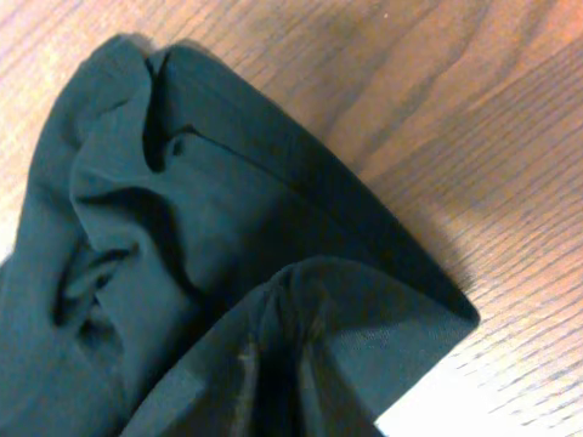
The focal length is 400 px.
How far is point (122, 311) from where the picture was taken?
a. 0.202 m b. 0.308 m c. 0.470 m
a
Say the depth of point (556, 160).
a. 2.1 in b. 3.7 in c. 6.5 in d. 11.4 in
c
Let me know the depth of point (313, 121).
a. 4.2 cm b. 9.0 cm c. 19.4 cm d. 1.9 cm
c
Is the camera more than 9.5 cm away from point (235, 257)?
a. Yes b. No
a
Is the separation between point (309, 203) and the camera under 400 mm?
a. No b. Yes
b
